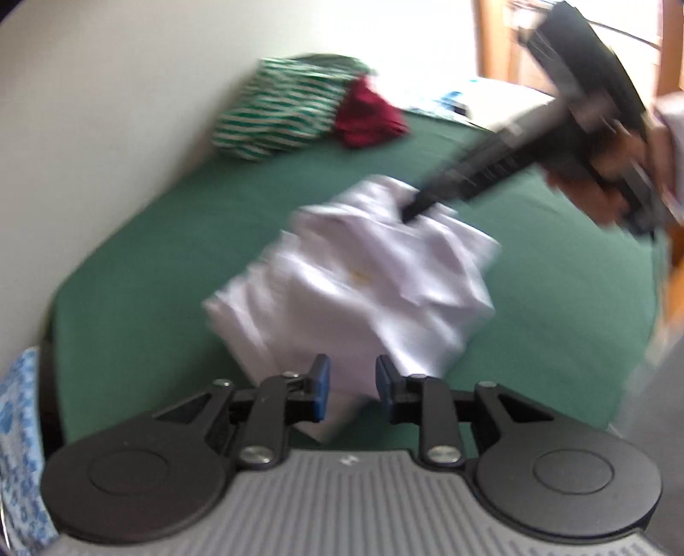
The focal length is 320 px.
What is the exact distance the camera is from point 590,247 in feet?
0.84

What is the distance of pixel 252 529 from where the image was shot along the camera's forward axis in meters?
0.04

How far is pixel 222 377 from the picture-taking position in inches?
9.88

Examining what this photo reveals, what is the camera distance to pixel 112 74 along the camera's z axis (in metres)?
0.38

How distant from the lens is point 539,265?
0.26 meters

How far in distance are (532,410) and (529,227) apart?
27.4cm

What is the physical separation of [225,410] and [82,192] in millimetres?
646

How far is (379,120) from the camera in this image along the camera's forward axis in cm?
48.8

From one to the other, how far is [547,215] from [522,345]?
0.17 m

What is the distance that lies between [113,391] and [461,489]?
0.35 meters

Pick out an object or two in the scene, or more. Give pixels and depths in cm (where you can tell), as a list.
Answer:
- green-and-white striped garment (278, 111): 51.0 cm
- white garment (364, 282)

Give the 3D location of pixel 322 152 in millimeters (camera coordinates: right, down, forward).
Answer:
(-42, -217, 486)

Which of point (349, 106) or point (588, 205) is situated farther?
point (349, 106)

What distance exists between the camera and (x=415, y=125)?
0.49 metres

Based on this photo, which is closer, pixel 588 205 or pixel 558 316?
pixel 588 205

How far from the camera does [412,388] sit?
100mm

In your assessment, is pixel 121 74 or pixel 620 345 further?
pixel 121 74

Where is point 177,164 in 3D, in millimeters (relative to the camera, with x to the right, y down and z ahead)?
(-361, -260, 574)
